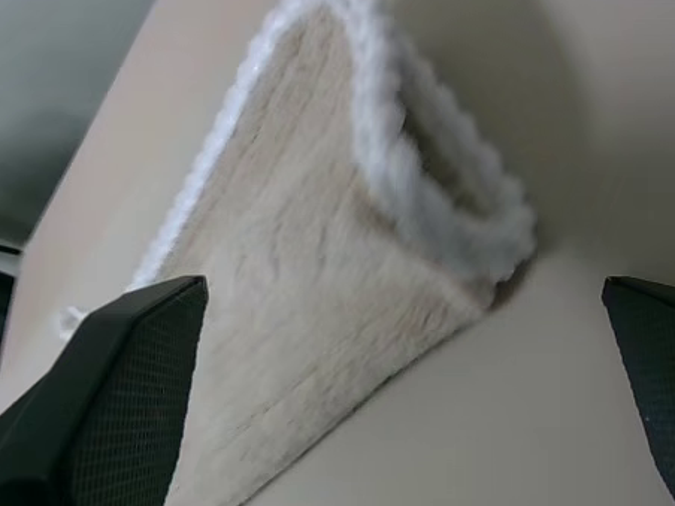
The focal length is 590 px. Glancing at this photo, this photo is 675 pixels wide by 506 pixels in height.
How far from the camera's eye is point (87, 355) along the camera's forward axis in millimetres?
67

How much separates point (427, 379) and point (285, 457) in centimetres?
5.8

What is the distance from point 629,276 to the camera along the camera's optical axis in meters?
0.099

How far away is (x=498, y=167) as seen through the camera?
117 millimetres

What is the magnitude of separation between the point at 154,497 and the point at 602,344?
0.074m

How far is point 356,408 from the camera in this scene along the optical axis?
0.145 m

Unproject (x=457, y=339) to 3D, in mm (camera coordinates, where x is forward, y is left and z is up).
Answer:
(122, -25, -18)

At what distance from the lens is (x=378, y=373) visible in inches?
5.36

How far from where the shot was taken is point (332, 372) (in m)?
0.148

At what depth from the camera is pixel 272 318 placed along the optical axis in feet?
0.564

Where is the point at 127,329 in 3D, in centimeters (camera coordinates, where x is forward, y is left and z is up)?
(7.2, 2.6, -0.9)

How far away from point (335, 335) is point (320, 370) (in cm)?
1.1

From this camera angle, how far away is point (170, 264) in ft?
0.772

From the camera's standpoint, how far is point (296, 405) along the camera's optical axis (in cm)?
16.0

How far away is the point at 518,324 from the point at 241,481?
0.109 metres

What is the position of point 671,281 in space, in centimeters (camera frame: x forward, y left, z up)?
(9.5, -5.4, -0.5)

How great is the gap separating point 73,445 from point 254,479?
0.418ft
